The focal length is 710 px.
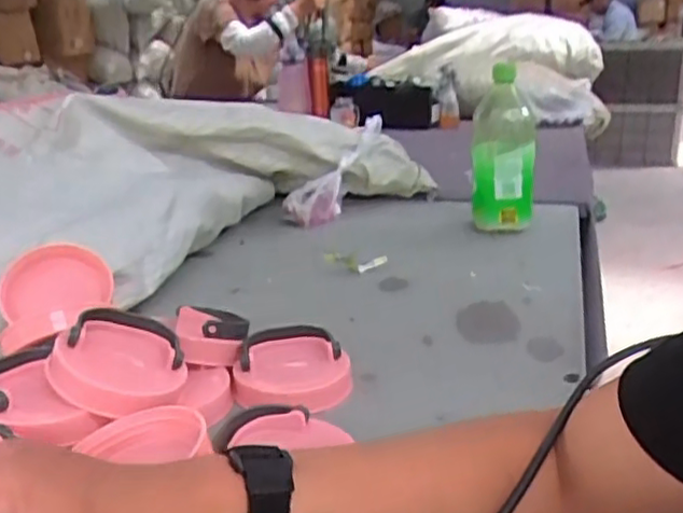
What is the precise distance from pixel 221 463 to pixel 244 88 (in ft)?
6.488

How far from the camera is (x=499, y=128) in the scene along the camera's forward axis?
2.937 feet

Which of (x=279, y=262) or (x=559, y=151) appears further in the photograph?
(x=559, y=151)

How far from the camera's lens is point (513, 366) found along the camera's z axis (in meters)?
0.606

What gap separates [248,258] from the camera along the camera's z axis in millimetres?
907

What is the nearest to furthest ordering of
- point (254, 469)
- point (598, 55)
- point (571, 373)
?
point (254, 469)
point (571, 373)
point (598, 55)

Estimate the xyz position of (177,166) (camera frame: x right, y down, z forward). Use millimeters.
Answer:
(-205, -112, 885)

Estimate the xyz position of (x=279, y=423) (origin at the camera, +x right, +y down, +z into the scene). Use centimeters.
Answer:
(-4.2, 11.3, 48.4)

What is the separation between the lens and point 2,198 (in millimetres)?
711

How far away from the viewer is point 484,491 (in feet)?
1.149

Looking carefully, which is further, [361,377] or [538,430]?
[361,377]

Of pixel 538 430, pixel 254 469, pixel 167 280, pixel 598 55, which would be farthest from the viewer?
pixel 598 55

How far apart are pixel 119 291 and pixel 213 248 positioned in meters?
0.221

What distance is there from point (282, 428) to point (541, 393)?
212 mm

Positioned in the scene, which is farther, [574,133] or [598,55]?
[598,55]

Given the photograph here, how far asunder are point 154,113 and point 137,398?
0.517 metres

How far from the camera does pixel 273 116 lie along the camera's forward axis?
93.9 cm

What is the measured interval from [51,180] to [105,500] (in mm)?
606

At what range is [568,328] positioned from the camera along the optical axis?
0.654m

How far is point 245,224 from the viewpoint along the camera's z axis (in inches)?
38.29

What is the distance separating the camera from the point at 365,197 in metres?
1.058

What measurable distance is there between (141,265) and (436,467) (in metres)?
0.476

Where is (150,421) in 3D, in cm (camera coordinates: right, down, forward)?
(-12.5, 10.8, 46.6)
